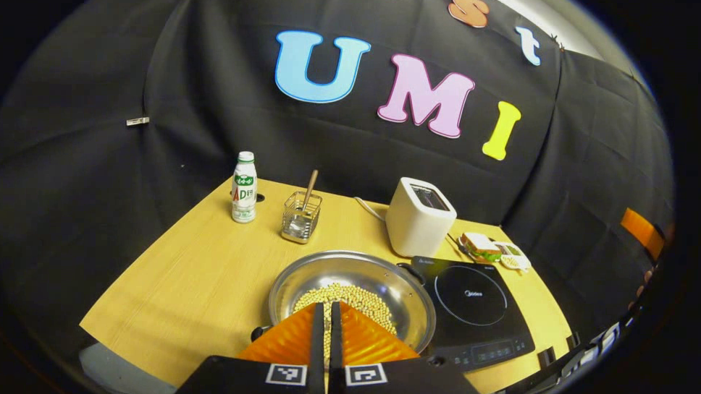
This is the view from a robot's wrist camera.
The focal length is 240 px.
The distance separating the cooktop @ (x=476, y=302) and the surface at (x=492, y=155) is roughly 76.3 cm.
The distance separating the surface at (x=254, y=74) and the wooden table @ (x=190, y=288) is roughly 76.9 cm.
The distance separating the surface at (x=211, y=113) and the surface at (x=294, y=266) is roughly 71.8 cm.
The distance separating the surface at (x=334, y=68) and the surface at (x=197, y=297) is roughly 83.6 cm.
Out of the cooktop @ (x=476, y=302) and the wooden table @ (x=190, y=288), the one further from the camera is the cooktop.
